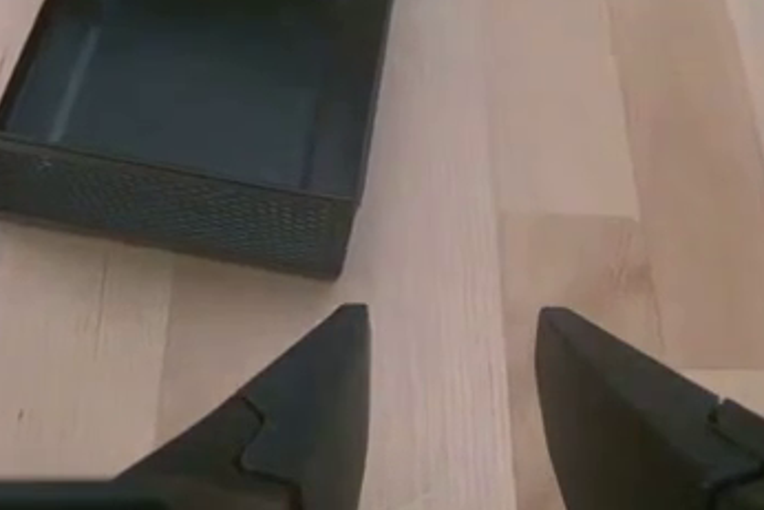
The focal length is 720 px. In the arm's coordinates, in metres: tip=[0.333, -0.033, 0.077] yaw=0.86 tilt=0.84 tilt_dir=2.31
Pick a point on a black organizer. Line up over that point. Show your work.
Black organizer: at (177, 137)
Where the gripper would land: (383, 460)
Gap right in the picture ≈ -0.063 m
Gap up in the picture ≈ 0.090 m
Picture right, in the arm's axes = (cos(yaw), sin(yaw)) = (cos(0.86), sin(0.86)) = (0.652, 0.758)
Picture up, in the arm's axes = (-sin(yaw), cos(yaw)) = (-0.758, 0.652)
Move = gap right · picture right + gap up · picture up = -0.063 · (0.652, 0.758) + 0.090 · (-0.758, 0.652) = (-0.109, 0.011) m
Target = tip + move = (0.333, -0.033) + (-0.109, 0.011) = (0.224, -0.022) m
Length of the move = √((-0.109)² + 0.011²) = 0.110 m
Lined up before the move (within 0.02 m)? 0.110 ≥ 0.02, so no
